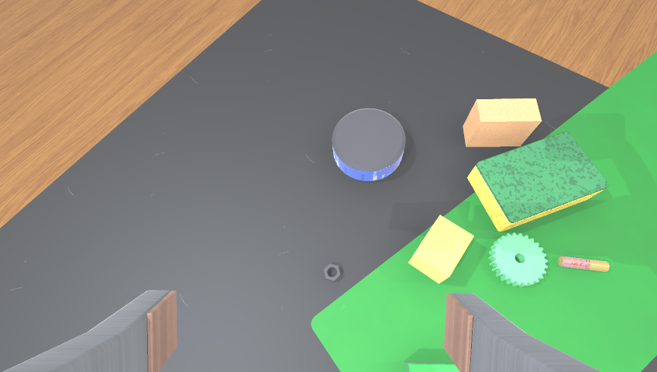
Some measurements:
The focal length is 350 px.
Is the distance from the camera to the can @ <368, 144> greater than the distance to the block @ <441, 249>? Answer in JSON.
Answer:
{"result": true}
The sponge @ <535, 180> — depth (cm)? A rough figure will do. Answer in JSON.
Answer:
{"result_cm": 37}
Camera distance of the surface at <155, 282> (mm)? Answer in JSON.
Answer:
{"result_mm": 387}
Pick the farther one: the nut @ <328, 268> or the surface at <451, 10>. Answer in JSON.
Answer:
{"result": "surface at <451, 10>"}
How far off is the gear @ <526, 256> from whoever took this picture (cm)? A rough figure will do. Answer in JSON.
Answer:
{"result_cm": 36}
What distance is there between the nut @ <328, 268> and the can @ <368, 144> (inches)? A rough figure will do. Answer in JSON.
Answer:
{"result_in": 6}
